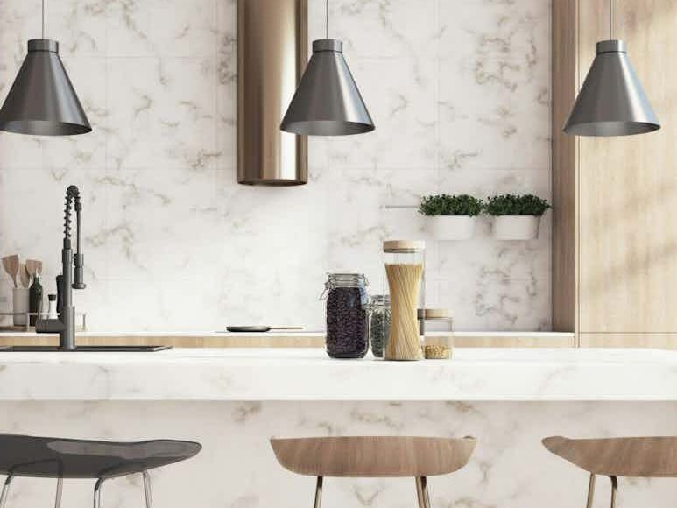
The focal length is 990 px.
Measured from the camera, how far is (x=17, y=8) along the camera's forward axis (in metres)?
4.65

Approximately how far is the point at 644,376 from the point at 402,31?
2719 mm

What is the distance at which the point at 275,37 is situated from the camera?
4406mm

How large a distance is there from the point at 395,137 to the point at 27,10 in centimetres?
184

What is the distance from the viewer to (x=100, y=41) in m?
4.67

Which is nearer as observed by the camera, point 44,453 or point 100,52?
point 44,453

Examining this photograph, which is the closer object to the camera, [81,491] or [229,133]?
[81,491]

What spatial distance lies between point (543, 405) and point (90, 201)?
2.72 meters

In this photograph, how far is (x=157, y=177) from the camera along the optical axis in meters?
4.67

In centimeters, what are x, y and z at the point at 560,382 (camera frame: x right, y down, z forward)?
(54, 31, 238)

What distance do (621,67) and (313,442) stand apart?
4.93ft

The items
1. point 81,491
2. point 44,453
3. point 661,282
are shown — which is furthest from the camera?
point 661,282

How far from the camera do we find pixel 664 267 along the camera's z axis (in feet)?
13.8

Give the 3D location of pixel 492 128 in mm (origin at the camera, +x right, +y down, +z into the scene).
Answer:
(736, -600, 4713)

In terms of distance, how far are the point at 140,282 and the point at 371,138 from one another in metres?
1.29

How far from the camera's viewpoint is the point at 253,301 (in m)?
4.70

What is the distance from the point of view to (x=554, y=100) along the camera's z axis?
465 cm

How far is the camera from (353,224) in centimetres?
470

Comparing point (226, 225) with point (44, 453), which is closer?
point (44, 453)

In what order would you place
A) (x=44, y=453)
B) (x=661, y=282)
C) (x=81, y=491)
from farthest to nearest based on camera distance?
1. (x=661, y=282)
2. (x=81, y=491)
3. (x=44, y=453)

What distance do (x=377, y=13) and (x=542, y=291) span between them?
5.05 ft

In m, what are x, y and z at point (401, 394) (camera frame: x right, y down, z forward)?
(0.15, 0.34, 2.37)

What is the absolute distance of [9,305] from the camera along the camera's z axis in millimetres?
4672
